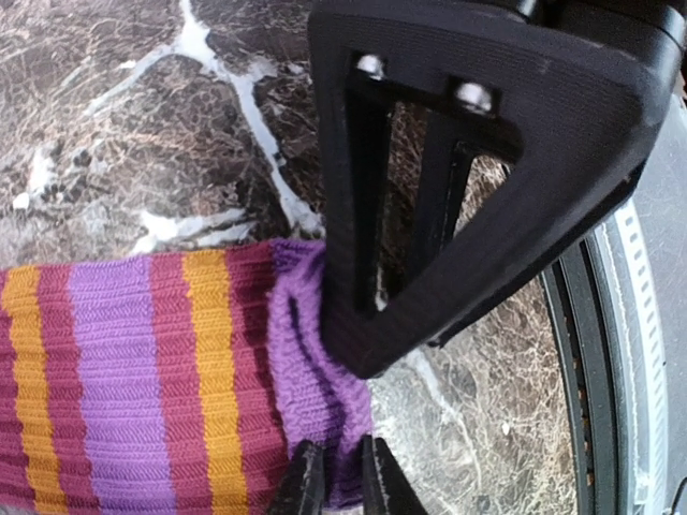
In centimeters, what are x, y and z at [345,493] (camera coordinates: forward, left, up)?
(7.5, -0.2, -5.5)

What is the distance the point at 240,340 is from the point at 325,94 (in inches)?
2.45

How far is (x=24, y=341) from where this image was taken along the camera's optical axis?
0.07m

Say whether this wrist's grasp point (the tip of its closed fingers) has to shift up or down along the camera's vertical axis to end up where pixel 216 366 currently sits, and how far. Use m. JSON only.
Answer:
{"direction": "up", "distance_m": 0.027}

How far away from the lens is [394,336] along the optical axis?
72 millimetres

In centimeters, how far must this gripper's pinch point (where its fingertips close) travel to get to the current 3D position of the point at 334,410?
1.4

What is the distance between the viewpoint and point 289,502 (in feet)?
0.20

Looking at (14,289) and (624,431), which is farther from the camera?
(624,431)

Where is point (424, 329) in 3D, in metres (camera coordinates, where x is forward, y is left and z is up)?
(0.066, -0.017, -0.013)

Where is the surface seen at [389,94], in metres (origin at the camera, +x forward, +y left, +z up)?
(0.071, -0.011, 0.034)

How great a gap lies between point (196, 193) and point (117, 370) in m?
0.05

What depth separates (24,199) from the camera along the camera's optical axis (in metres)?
0.08

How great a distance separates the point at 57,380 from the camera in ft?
0.23

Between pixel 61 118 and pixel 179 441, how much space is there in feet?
0.33

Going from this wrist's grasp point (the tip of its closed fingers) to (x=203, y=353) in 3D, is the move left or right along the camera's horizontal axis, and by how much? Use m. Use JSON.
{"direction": "left", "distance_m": 0.036}

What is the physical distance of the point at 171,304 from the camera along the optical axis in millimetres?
87

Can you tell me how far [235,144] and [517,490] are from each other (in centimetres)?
17.4

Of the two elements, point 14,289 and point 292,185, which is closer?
point 14,289

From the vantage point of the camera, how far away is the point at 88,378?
0.07 m

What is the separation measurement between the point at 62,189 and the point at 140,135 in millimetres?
28

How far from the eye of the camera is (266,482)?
86mm

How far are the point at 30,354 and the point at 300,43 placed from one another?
132 millimetres

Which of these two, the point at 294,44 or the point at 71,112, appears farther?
the point at 294,44

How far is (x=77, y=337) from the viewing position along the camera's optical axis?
7.6 centimetres

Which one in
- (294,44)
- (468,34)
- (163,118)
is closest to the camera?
(468,34)

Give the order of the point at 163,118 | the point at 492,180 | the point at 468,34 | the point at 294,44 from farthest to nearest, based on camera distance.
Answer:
the point at 492,180, the point at 294,44, the point at 163,118, the point at 468,34

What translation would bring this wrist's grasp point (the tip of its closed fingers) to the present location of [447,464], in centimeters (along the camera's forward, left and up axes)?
(2.1, -3.8, -1.9)
